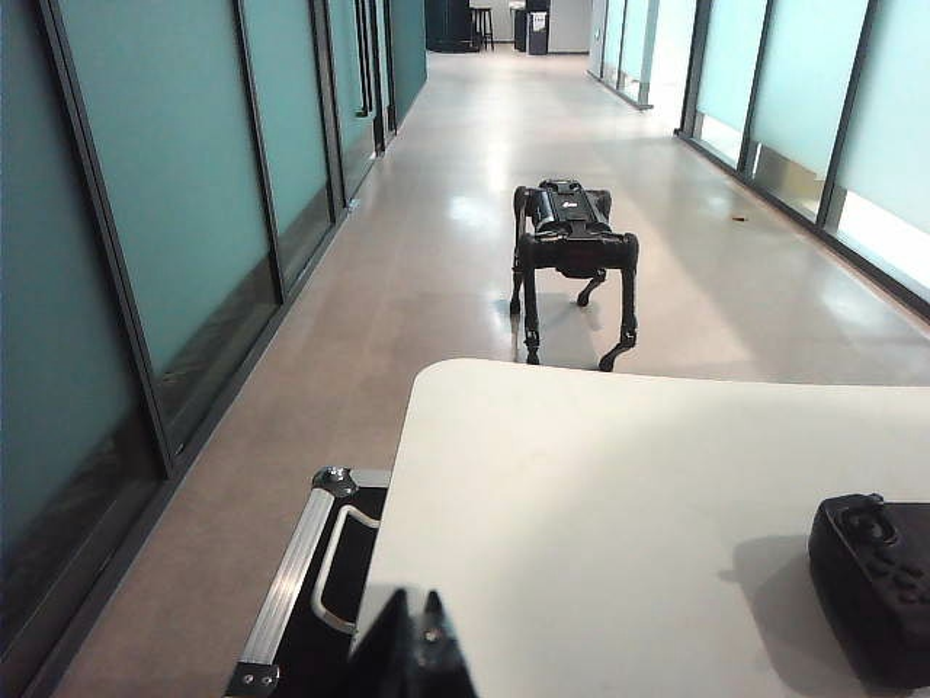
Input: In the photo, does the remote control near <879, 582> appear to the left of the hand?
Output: No.
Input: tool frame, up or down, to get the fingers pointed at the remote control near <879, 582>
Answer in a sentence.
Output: Move down.
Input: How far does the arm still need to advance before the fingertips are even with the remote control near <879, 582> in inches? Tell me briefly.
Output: About 7.0 inches, forward only.
